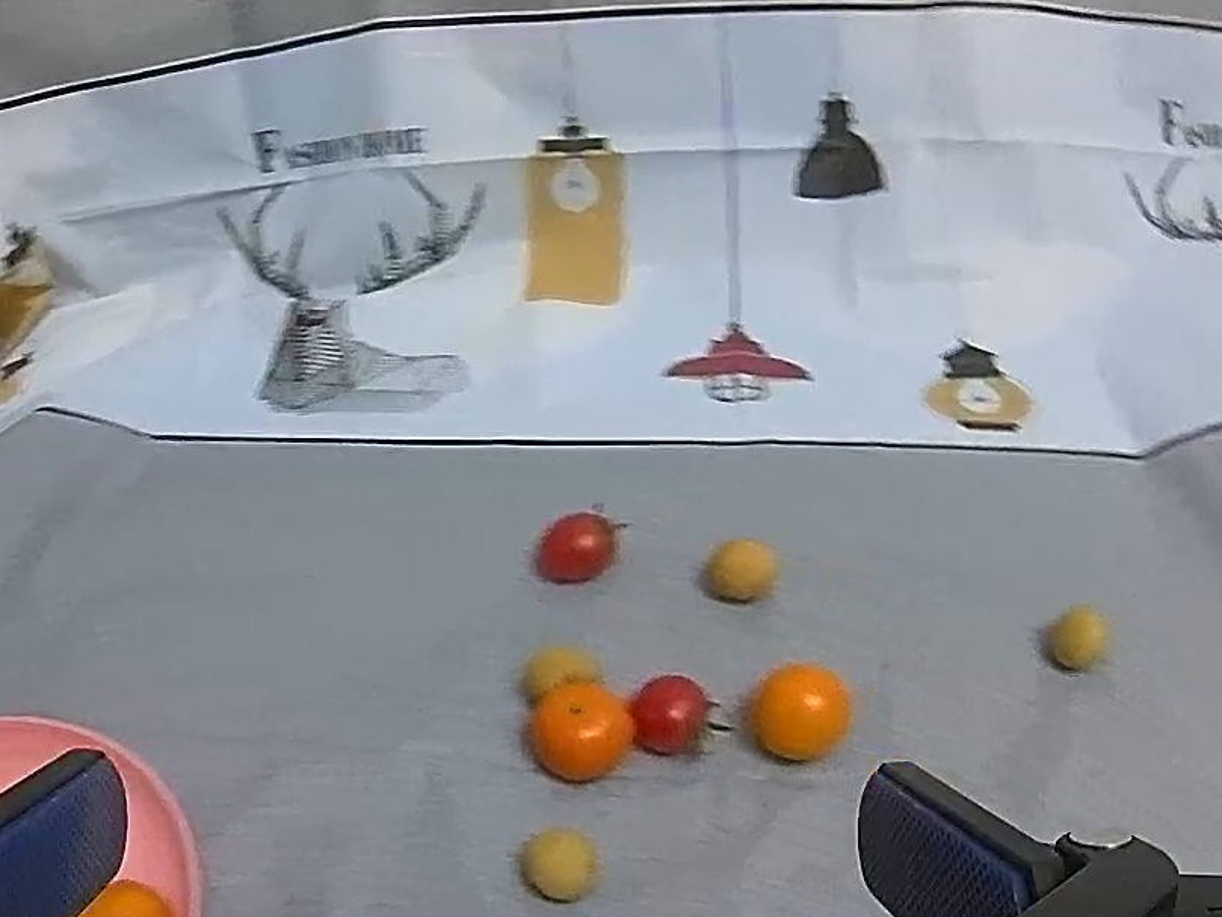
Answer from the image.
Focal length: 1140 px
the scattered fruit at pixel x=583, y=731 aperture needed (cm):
4
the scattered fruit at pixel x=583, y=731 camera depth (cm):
42
